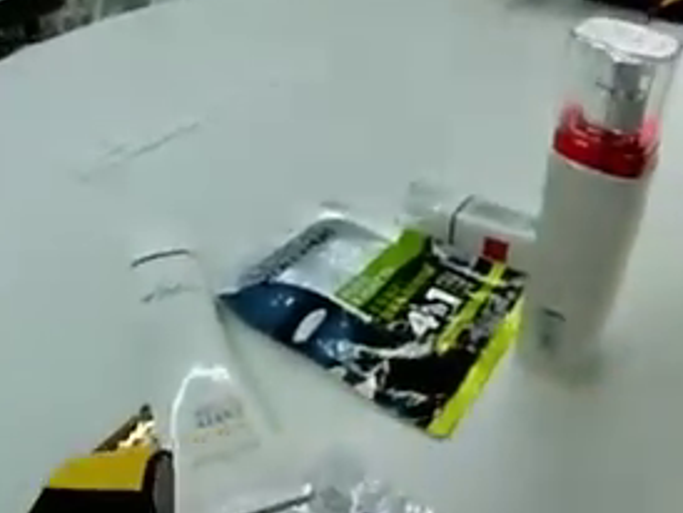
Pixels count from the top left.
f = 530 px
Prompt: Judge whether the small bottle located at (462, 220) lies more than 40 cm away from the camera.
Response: No.

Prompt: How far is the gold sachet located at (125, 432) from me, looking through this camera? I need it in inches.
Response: 9.4 in.

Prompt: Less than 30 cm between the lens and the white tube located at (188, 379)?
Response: Yes.

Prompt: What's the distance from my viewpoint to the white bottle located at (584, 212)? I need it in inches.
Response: 7.3 in.

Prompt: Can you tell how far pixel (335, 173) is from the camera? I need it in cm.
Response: 40.5 cm.

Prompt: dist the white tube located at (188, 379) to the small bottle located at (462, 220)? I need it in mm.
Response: 177 mm.

